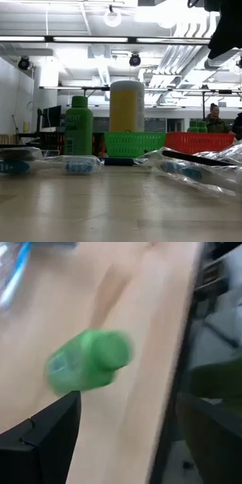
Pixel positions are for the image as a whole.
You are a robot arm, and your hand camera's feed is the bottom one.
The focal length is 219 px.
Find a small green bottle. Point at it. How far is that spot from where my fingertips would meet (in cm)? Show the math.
Where the fingertips would meet: pixel (128, 403), depth: about 11.0 cm
Small green bottle: pixel (87, 361), depth: about 13.2 cm
Ahead = object depth - fingertip depth = 13.2 - 11.0 = 2.2 cm
Right of the fingertips: about -2.3 cm
Down from the fingertips: about -2.1 cm
Distance = sqrt(ahead^2 + right^2 + down^2) = sqrt(2.2^2 + (-2.3)^2 + (-2.1)^2) = 3.8 cm
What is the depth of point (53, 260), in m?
0.219
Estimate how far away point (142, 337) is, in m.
0.262
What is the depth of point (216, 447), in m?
0.072
